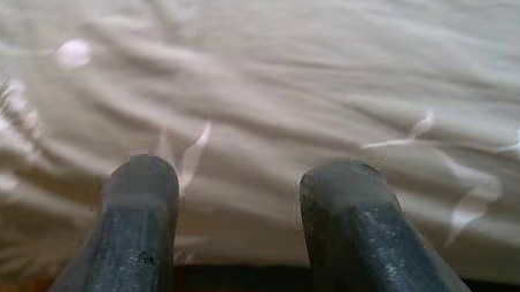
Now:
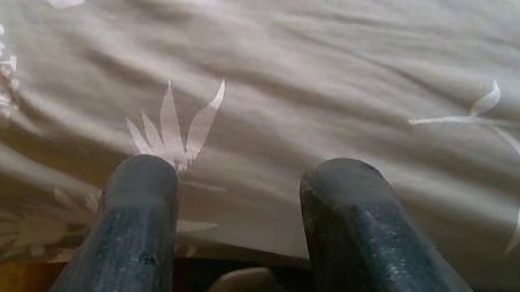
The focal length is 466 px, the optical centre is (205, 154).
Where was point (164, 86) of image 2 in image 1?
[159, 129]
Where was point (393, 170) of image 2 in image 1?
hidden
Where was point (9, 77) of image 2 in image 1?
[32, 128]
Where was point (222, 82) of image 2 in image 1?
[206, 123]
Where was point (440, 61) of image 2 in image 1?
[383, 95]
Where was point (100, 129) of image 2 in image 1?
[109, 167]
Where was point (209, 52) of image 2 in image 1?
[194, 98]
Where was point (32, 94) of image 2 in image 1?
[51, 141]
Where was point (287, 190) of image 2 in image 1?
[266, 207]
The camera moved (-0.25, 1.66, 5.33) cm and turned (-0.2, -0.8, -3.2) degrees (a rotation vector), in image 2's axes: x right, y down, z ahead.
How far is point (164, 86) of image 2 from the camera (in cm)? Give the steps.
Match in image 1: (159, 129)
Lens distortion: small
Corrected for the turn = (159, 129) rotated by (0.2, 0.8, 3.2) degrees = (167, 125)
Shift in y = 125 - 86 = 39 px
Pixels from centre = 125 - 154 = -29 px
Depth = (focal length * move down - pixels from centre * move ahead) / shift = (466 * 1.66 - (-29) * 5.33) / 39 = (773.56 - (-154.57)) / 39 = 928.13 / 39 = 23.8 cm
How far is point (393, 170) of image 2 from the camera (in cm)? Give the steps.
Match in image 1: hidden, so can't triangulate
Depth: about 23.5 cm
